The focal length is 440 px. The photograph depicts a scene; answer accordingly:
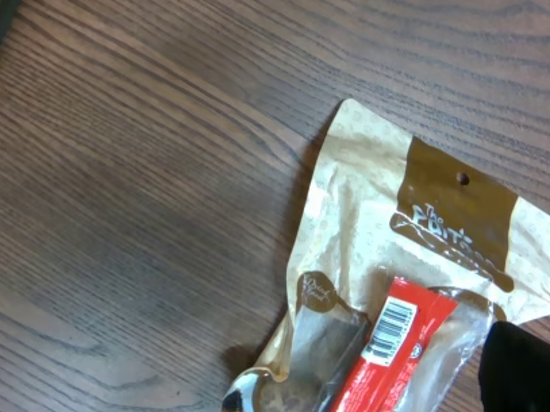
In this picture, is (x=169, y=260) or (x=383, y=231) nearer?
(x=383, y=231)

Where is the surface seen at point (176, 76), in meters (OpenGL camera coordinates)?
(-0.054, 0.071, -0.234)

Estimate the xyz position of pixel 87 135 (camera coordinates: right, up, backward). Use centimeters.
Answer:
(-10.4, 3.9, -23.3)

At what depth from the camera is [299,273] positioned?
0.235 meters

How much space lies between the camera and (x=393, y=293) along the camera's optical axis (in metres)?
0.209

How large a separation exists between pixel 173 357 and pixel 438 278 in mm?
150

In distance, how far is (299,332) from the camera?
0.794 feet

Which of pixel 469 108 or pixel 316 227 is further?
pixel 469 108

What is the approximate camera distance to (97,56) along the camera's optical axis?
22.8cm

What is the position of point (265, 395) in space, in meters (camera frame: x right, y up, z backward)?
(-0.006, -0.102, -0.239)

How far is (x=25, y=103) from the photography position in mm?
227

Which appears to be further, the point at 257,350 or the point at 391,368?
the point at 257,350

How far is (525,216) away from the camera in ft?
0.850

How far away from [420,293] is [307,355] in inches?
2.83

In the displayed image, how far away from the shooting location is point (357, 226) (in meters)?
0.219

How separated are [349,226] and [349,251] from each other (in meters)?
0.013

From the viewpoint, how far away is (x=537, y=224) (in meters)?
0.261

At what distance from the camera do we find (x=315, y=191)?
229 mm

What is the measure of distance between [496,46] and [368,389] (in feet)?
0.634

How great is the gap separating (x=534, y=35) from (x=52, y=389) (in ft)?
1.111

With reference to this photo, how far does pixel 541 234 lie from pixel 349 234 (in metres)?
0.118
